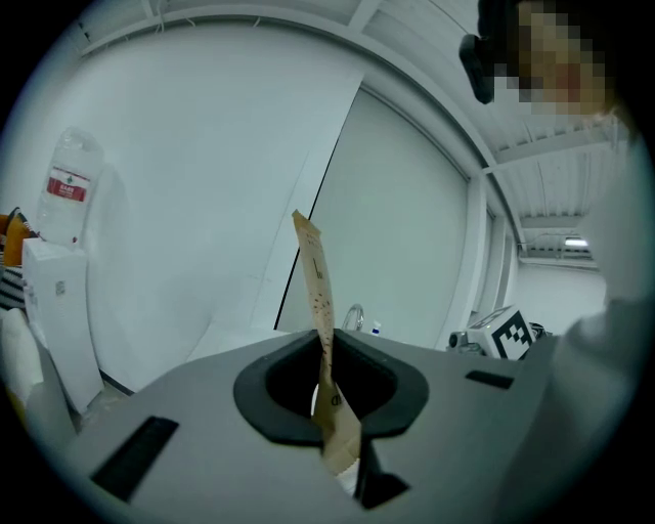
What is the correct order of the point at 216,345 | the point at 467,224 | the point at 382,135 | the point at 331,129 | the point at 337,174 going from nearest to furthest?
the point at 216,345 < the point at 331,129 < the point at 337,174 < the point at 382,135 < the point at 467,224

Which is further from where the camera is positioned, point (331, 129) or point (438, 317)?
point (438, 317)

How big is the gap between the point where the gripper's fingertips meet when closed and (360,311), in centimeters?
41.2

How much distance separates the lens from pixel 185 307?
0.441 meters

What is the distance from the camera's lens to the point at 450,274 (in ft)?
3.819

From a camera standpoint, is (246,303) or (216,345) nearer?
(216,345)

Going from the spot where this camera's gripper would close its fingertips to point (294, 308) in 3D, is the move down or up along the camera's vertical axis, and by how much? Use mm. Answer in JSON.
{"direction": "down", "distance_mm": 185}

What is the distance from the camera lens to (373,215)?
0.855 meters

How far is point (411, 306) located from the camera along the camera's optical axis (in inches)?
39.33

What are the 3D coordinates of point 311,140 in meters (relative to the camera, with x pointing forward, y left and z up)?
(0.565, 0.066, 0.514)

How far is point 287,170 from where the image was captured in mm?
543

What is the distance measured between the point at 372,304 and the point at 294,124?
100.7 cm

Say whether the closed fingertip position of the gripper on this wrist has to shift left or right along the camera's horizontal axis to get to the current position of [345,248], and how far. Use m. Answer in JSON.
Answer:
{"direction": "right", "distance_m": 0.089}

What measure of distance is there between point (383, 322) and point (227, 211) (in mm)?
1017

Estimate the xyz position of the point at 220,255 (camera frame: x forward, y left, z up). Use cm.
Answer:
(48.4, 37.7, 1.7)

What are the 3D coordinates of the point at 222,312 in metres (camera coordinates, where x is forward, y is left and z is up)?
(0.491, 0.385, -0.195)

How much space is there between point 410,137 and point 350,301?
134.2cm

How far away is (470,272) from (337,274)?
129.4 centimetres

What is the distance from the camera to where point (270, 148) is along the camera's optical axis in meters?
0.515

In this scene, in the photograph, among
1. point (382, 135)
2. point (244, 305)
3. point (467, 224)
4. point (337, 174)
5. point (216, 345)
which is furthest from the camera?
point (467, 224)

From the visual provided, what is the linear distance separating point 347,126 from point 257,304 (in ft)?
3.612

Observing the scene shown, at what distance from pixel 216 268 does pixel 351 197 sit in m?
0.725

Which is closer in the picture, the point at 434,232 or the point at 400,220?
the point at 400,220

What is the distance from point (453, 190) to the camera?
116.2 centimetres

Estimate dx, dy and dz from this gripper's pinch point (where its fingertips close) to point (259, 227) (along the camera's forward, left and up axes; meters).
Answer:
(0.416, 0.252, 0.170)

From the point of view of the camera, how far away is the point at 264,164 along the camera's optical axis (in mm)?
514

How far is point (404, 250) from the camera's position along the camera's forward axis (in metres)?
0.947
